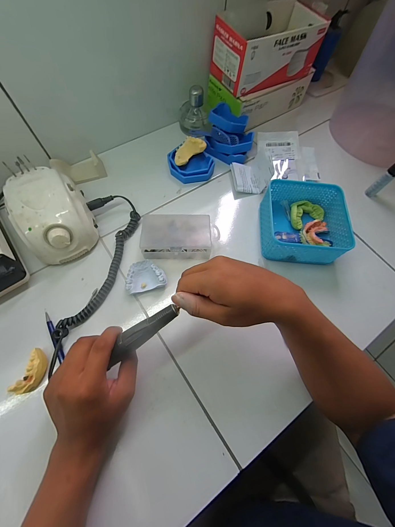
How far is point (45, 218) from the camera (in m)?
0.327
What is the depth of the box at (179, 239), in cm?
38.9
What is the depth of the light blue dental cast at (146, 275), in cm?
36.7
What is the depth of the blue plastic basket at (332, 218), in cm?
39.0
